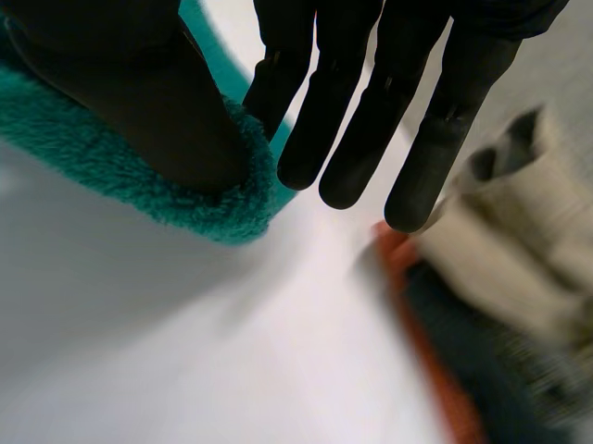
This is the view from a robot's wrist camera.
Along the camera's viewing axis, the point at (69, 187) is 167 millimetres out.
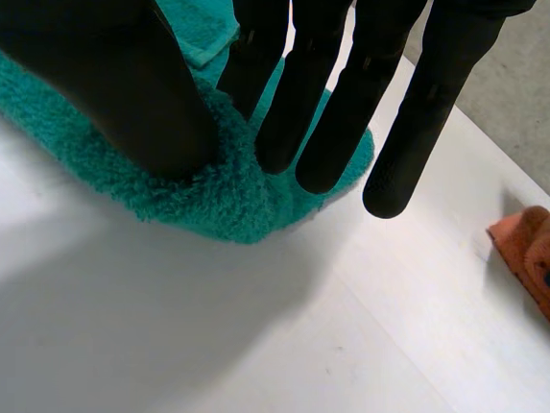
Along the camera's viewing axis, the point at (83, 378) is 118 millimetres out.
